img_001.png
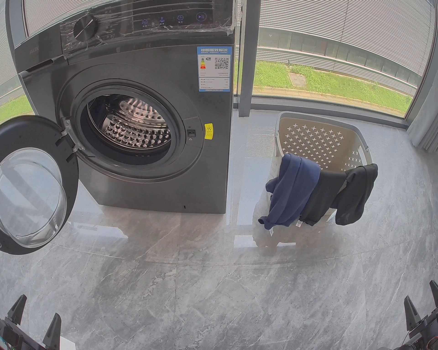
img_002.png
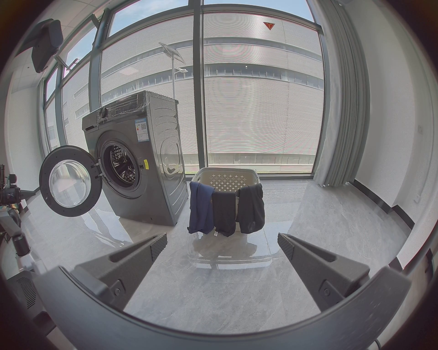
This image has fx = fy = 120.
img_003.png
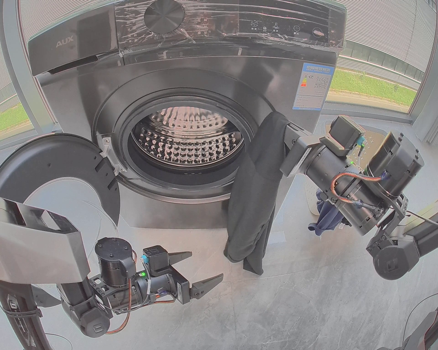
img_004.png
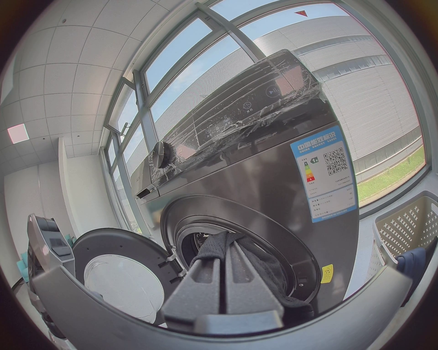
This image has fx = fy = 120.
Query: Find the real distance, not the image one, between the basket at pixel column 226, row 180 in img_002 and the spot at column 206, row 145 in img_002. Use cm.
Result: Approximately 61.8 cm
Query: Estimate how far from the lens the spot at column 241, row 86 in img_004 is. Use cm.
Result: Approximately 14.1 cm
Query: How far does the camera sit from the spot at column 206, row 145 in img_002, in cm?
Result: Approximately 130.9 cm
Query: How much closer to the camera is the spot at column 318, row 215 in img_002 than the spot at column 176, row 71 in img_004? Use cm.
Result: 32.2 cm
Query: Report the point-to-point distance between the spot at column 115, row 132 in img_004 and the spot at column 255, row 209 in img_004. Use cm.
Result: Approximately 342.5 cm
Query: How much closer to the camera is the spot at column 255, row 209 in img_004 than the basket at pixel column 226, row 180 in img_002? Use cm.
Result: 67.7 cm
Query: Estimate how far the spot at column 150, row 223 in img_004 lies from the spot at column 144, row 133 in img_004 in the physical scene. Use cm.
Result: Approximately 147.1 cm
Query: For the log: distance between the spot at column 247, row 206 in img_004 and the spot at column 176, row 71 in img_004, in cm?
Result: Approximately 169.7 cm
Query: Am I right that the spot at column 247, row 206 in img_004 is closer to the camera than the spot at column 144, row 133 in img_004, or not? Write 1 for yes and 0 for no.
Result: 1
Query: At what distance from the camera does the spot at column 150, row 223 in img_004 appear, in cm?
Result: Approximately 39.2 cm
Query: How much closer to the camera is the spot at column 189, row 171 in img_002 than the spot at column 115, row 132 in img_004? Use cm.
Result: 78.1 cm
